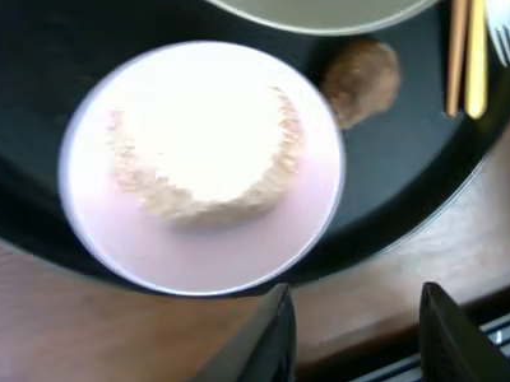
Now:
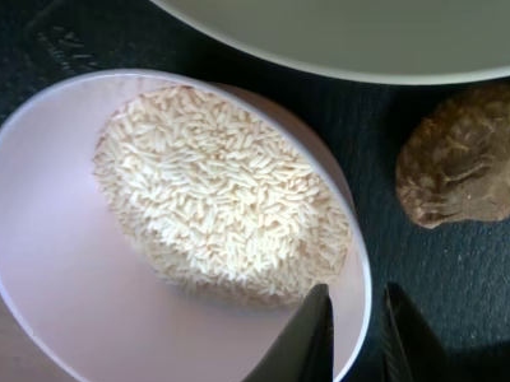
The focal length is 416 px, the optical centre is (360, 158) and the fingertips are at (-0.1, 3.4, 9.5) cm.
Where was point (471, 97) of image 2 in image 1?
[353, 46]
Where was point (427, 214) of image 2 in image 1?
[347, 114]
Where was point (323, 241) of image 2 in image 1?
[289, 152]
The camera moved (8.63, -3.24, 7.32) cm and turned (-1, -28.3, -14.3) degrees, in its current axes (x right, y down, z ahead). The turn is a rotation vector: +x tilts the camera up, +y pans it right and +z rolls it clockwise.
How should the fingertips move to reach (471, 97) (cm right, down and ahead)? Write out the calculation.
Same point in image 1: (353, 46)
Lens distortion: small
With the camera's turn undone = (353, 46) rotated by (1, 28.3, 14.3) degrees = (609, 52)
Disparity in x = 609 - 471 = 138 px
Pixels from centre = 609 - 360 = 249 px
Depth = (focal length × move right - pixels from centre × move ahead) / disparity = (416 × 8.63 - 249 × 7.32) / 138 = (3590.08 - 1822.68) / 138 = 1767.4 / 138 = 12.8 cm
Right of the camera = (x - centre x) × depth / focal length = (471 - 360) × 12.8 / 416 = 3.4 cm
Down from the camera = (y - centre y) × depth / focal length = (97 - 158) × 12.8 / 416 = -1.9 cm
Offset = (right, down, depth) - fingertips = (3.4, -1.9, 12.8) - (-0.1, 3.4, 9.5) = (3.5, -5.3, 3.3) cm
Between the fingers? no
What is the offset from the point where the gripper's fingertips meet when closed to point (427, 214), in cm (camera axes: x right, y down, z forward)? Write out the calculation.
Same point in image 1: (347, 114)
Lens distortion: small
With the camera's turn undone = (347, 114) rotated by (1, 28.3, 14.3) degrees = (580, 127)
Disparity in x = 580 - 427 = 153 px
Pixels from centre = 580 - 360 = 220 px
Depth = (focal length × move right - pixels from centre × move ahead) / disparity = (416 × 8.63 - 220 × 7.32) / 153 = (3590.08 - 1610.4) / 153 = 1979.68 / 153 = 12.9 cm
Right of the camera = (x - centre x) × depth / focal length = (427 - 360) × 12.9 / 416 = 2.1 cm
Down from the camera = (y - centre y) × depth / focal length = (214 - 158) × 12.9 / 416 = 1.7 cm
Offset = (right, down, depth) - fingertips = (2.1, 1.7, 12.9) - (-0.1, 3.4, 9.5) = (2.2, -1.7, 3.4) cm
Between the fingers? no
